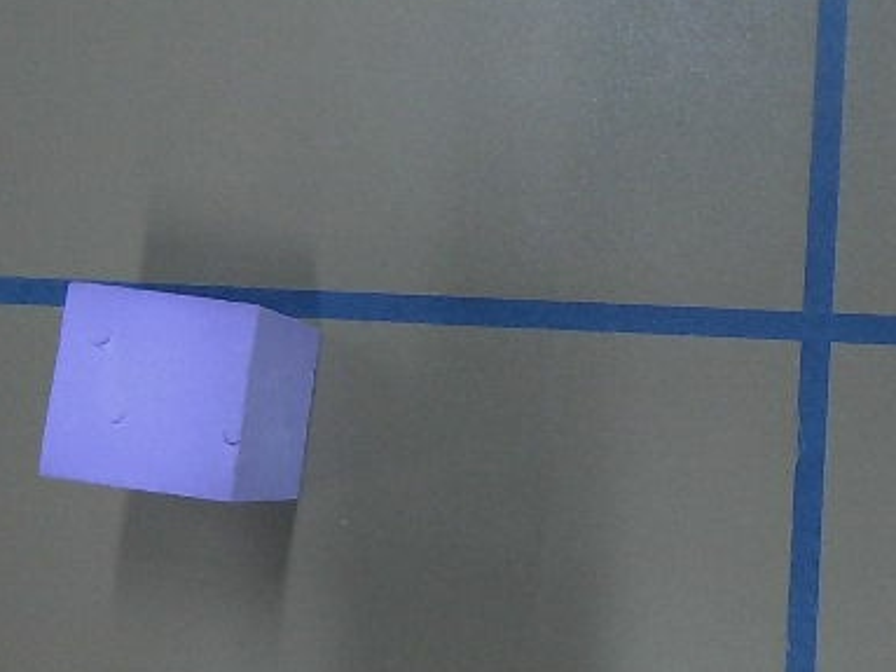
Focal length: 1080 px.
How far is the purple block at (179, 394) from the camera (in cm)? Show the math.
Actual size ≈ 8.1 cm
Endpoints: (54, 378), (309, 412)
Size in the image = √((309 − 54)² + (412 − 378)²) = 257 px
Distance from the camera = focal length × actual size ÷ size in the image = 1080 × 8.1 ÷ 257 = 34.0 cm
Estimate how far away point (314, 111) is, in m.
0.39
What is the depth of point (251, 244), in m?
0.39
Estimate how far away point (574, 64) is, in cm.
38.8
